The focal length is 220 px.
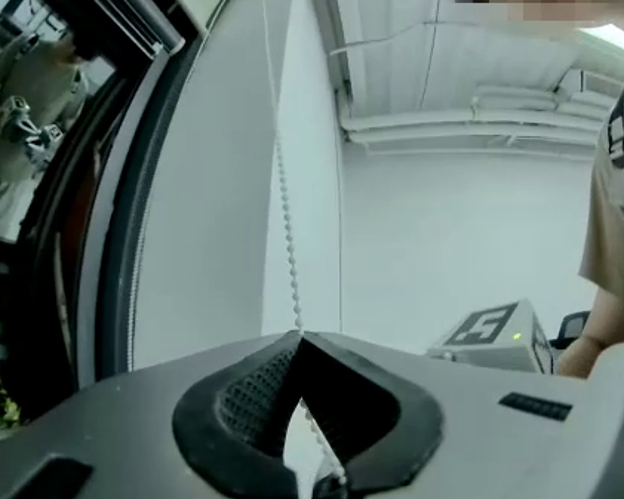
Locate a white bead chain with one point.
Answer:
(289, 237)

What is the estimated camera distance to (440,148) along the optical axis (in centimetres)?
180.7

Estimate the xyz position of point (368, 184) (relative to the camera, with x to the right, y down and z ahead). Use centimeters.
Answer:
(51.1, -58.1, 193.4)

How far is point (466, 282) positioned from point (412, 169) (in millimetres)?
1077

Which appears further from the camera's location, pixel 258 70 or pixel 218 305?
pixel 258 70

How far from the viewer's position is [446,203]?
69.80 inches

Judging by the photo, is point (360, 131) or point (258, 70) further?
point (360, 131)

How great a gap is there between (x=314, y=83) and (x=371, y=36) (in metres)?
1.07

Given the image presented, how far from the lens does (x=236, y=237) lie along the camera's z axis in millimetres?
277

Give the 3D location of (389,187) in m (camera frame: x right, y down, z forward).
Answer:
(0.689, -0.544, 1.893)

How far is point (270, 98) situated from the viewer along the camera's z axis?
0.31 meters

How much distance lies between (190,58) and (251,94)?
25.2 cm

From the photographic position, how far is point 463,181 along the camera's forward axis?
177.4cm

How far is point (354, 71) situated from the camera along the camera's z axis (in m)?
1.25

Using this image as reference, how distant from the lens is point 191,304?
0.28 m

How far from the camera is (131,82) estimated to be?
319mm

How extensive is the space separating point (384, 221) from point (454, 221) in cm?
60.8
